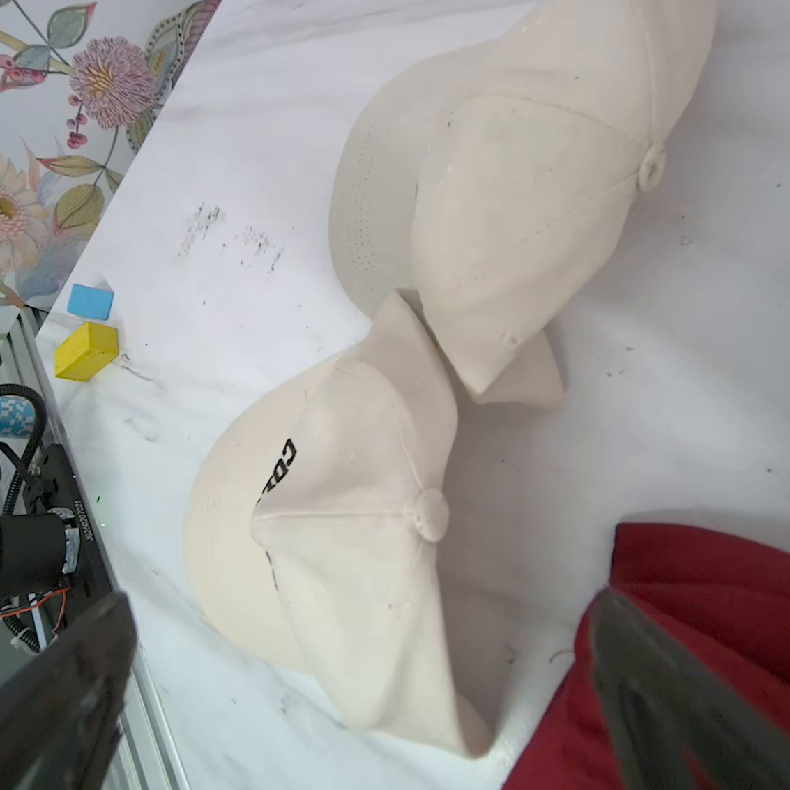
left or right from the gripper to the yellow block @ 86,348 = left
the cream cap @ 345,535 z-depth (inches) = 6
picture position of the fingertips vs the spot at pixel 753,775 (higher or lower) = higher
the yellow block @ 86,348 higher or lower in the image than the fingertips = higher
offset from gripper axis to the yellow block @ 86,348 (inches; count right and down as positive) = (-10, 4)
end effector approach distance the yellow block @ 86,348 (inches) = 13
